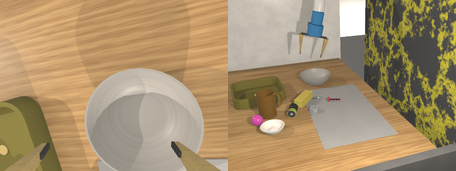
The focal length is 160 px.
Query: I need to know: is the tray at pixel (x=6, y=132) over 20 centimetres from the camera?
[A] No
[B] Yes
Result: B
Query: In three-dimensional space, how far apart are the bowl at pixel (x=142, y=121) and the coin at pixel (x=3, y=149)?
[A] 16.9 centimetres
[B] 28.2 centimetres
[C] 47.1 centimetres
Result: B
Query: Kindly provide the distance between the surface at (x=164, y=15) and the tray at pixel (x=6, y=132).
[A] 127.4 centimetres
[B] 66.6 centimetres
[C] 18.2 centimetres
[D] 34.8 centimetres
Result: D
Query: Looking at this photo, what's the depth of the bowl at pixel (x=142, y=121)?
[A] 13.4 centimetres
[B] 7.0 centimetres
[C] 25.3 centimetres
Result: C
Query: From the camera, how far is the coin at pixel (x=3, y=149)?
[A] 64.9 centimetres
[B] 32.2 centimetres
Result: B
